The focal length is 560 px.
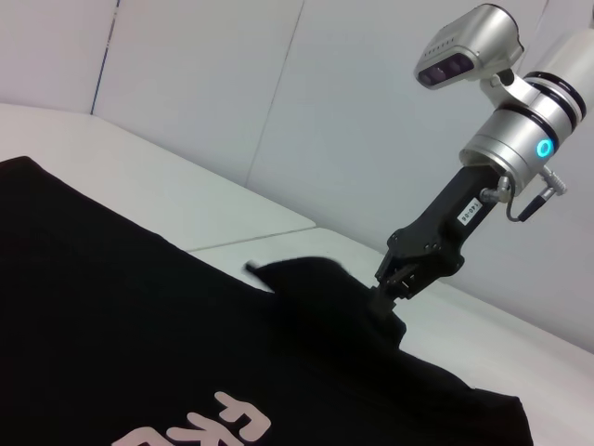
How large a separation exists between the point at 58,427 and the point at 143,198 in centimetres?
45.4

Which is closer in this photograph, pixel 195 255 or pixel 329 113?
pixel 195 255

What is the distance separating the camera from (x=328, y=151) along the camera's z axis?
2.995 feet

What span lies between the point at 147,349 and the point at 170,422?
7.8 cm

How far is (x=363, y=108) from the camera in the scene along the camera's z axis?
2.888 feet

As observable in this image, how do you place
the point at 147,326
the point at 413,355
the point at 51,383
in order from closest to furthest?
the point at 51,383 → the point at 147,326 → the point at 413,355

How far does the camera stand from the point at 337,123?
35.46 inches

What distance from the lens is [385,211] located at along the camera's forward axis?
88.4 centimetres

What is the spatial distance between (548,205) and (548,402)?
317 mm

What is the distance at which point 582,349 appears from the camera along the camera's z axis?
2.518 ft

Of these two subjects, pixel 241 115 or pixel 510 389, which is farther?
pixel 241 115

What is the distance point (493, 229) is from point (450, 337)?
0.793 feet

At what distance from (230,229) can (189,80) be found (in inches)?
15.07

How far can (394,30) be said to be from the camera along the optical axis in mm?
846

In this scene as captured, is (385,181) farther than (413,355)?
Yes

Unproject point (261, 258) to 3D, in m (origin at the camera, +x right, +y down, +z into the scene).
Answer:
(-0.036, 0.040, 0.682)

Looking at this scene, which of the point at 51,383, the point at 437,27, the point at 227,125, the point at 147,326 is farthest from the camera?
the point at 227,125

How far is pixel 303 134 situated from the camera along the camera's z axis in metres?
0.93

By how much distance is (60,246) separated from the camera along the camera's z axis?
52.7 cm

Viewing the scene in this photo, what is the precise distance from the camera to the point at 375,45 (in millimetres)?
860

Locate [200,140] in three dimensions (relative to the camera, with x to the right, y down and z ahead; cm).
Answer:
(-16.1, -15.3, 101.4)

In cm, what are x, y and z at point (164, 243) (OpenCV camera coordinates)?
(-13.6, 1.9, 61.0)

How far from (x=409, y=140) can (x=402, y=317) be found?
31.3cm
